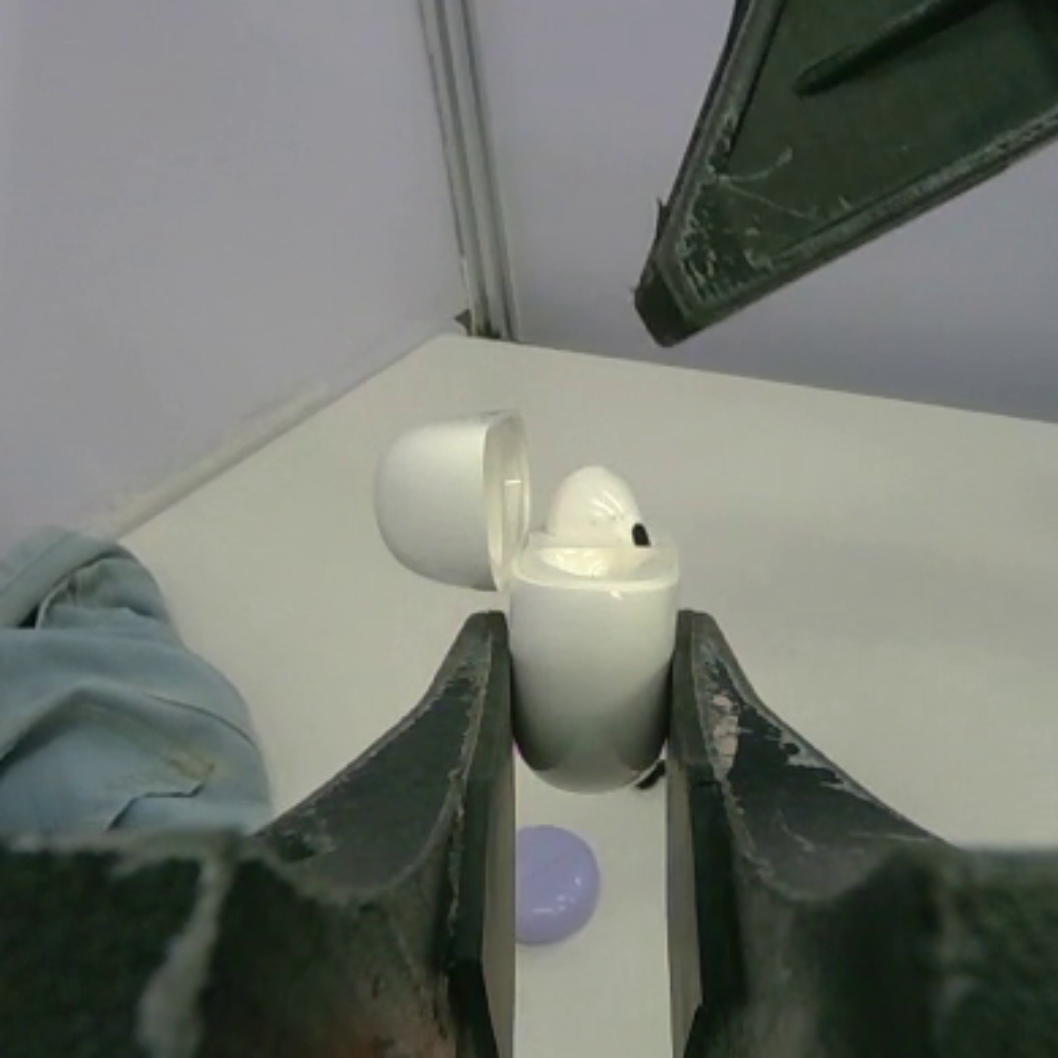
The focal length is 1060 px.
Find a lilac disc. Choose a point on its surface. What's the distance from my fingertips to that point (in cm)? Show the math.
Where the fingertips would meet: at (596, 634), depth ≈ 14.9 cm
Lilac disc: at (557, 866), depth ≈ 41.9 cm
Forward = object depth - fingertip depth = 41.9 - 14.9 = 27.0 cm
Right of the fingertips ≈ -2.0 cm
Down from the fingertips ≈ 12.7 cm
Straight-line distance = √(forward² + right² + down²) = √(27.0² + (-2.0)² + 12.7²) = 29.9 cm
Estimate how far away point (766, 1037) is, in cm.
6.7
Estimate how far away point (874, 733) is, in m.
0.491
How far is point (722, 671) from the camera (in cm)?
12.0
